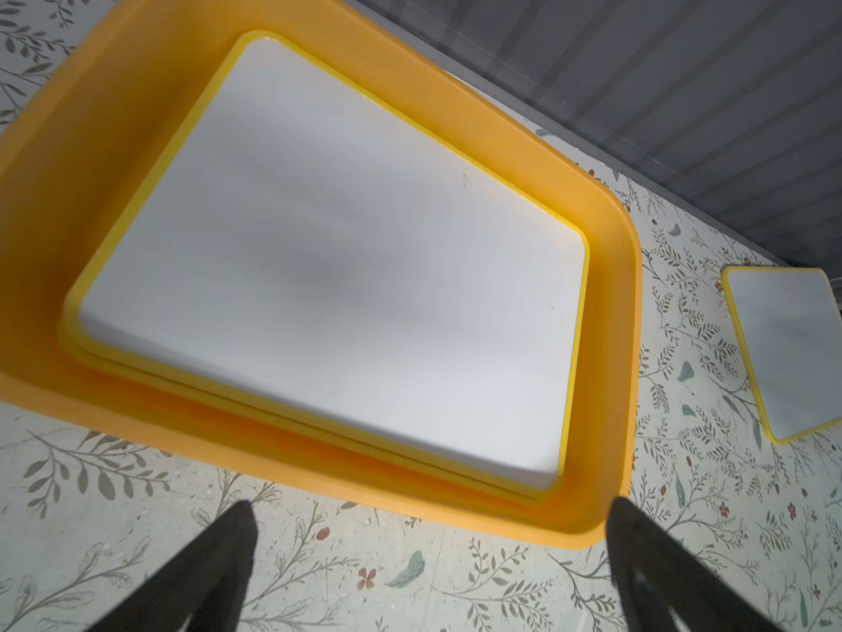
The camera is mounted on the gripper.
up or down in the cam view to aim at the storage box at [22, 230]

Up

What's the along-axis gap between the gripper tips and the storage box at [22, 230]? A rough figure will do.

0.08m

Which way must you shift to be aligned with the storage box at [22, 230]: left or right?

Left

